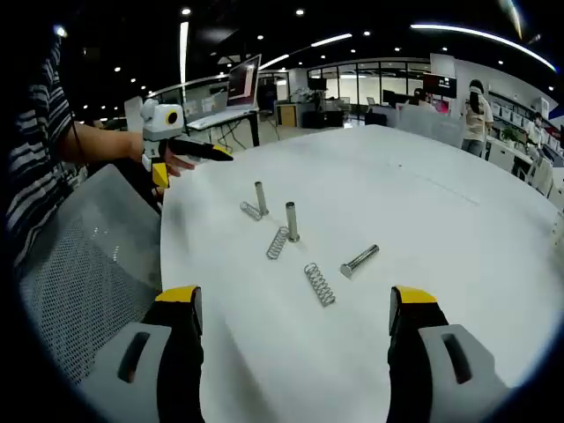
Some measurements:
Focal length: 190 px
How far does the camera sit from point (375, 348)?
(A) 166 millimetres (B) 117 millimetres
B
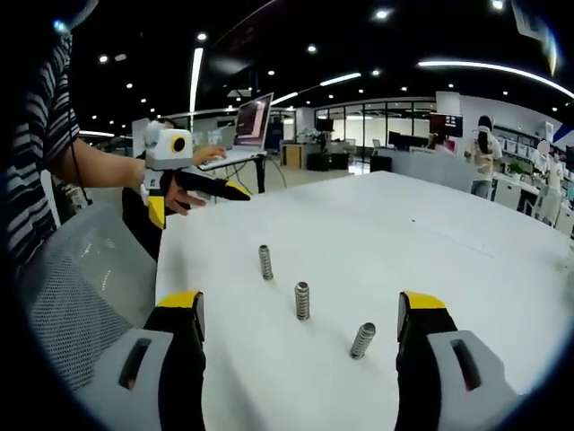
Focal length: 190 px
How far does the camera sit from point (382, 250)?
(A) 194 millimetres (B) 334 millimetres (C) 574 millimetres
B
